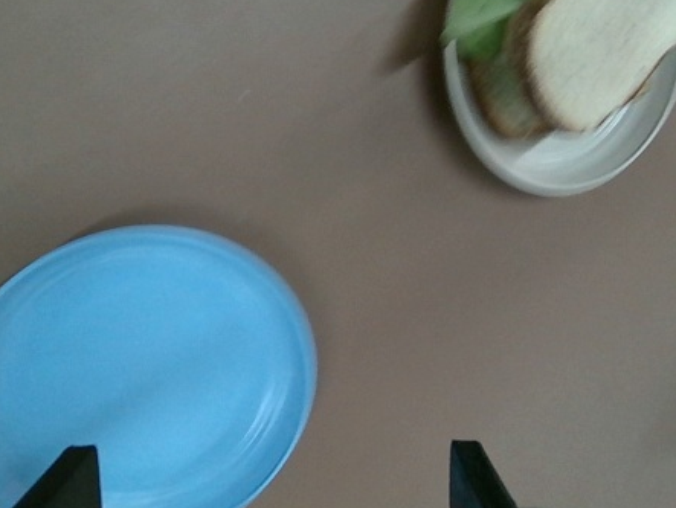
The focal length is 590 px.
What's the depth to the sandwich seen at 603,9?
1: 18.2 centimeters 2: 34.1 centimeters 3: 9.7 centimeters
2
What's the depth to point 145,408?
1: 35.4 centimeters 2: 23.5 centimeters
1
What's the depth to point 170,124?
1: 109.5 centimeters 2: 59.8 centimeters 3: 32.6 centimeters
3
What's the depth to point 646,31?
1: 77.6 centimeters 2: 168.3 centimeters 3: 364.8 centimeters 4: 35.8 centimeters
4
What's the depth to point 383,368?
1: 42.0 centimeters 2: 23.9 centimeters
1
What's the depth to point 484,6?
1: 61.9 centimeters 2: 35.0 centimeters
2
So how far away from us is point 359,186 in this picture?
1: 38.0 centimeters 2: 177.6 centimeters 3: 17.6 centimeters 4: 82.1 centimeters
1
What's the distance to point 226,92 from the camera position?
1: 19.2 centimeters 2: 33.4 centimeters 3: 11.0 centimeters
2
